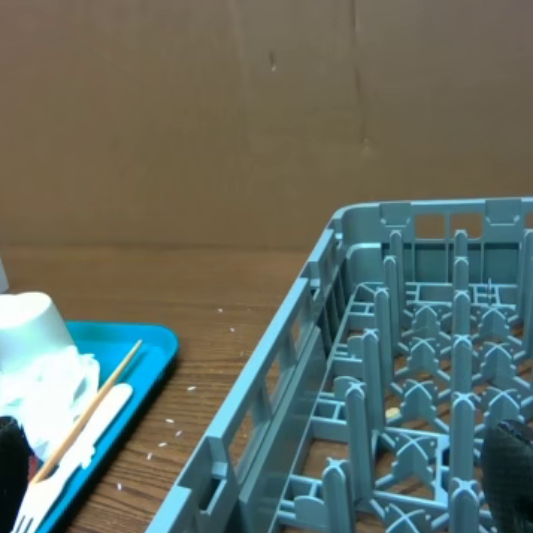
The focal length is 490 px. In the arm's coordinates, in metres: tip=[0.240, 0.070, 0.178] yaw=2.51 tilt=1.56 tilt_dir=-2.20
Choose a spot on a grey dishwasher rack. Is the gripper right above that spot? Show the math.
Grey dishwasher rack: at (378, 241)
Going straight down, the gripper lands: below the image
Error right in the image: about 0.103 m
Error up in the image: about 0.373 m
Image right, in the arm's axes = (cos(yaw), sin(yaw)) = (cos(2.51), sin(2.51)) = (-0.807, 0.590)
Image up, in the arm's axes = (-sin(yaw), cos(yaw)) = (-0.590, -0.807)
Move = error right * image right + error up * image up = 0.103 * (-0.807, 0.590) + 0.373 * (-0.590, -0.807) = (-0.303, -0.240) m
New position = tip + move = (0.240, 0.070) + (-0.303, -0.240) = (-0.063, -0.170) m
Length of the move = sqrt((-0.303)^2 + (-0.240)^2) = 0.387 m
Lined up (within 0.02 m)? 0.387 >= 0.02, so no
